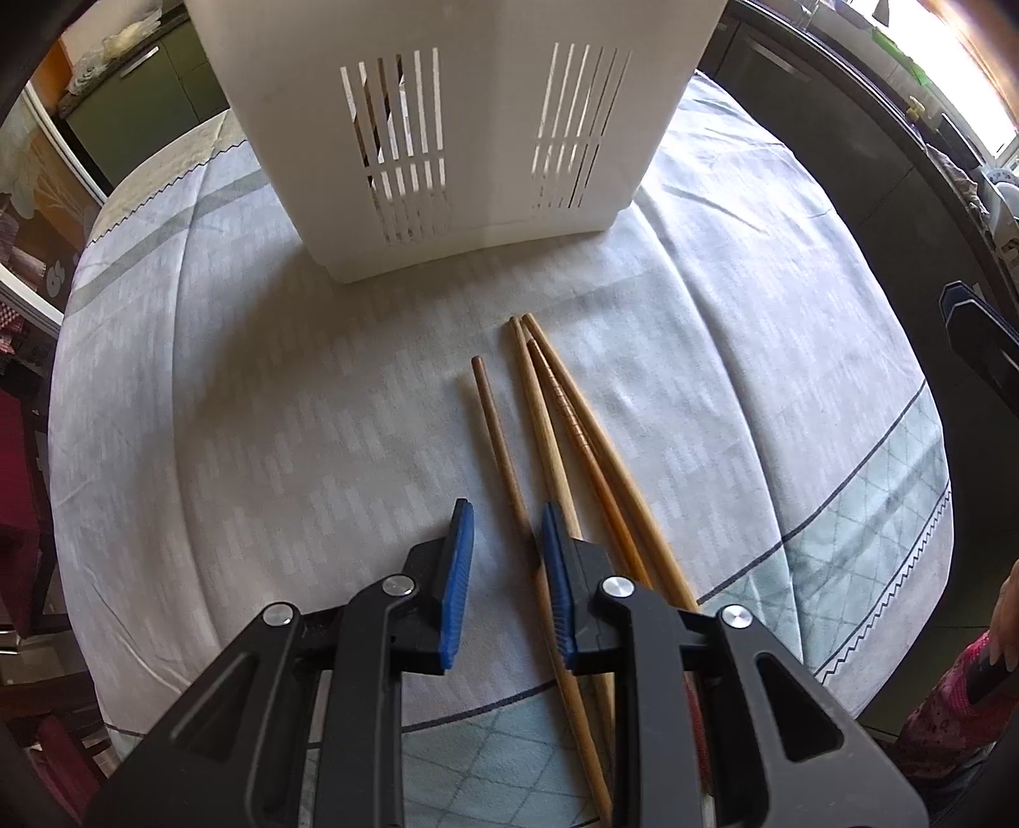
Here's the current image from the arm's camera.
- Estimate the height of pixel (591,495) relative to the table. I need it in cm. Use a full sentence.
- Measured up from the table, pixel (591,495) is at 0.0 cm.
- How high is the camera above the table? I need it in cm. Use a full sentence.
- The camera is 13.4 cm above the table.
